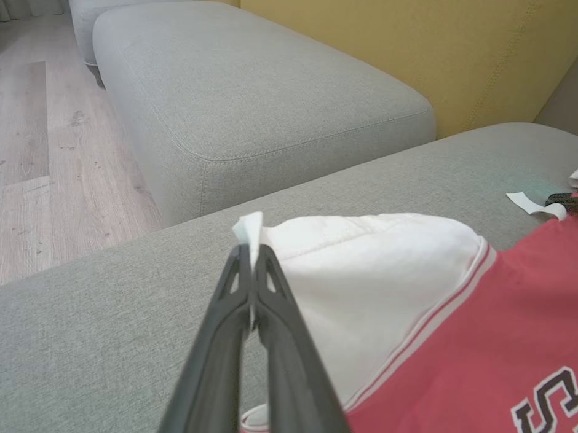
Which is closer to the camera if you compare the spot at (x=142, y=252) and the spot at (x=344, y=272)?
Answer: spot at (x=344, y=272)
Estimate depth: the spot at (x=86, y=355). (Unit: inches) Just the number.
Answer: 6.9
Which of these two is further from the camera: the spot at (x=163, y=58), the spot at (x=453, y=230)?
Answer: spot at (x=163, y=58)
